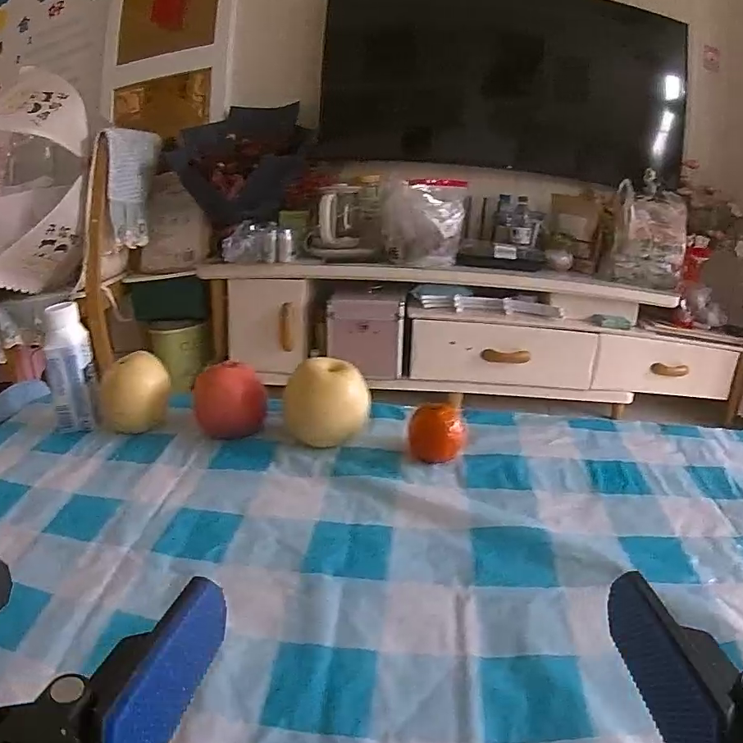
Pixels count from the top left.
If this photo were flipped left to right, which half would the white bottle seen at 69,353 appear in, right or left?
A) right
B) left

A) right

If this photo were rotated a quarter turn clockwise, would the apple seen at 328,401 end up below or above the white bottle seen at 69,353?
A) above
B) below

B) below

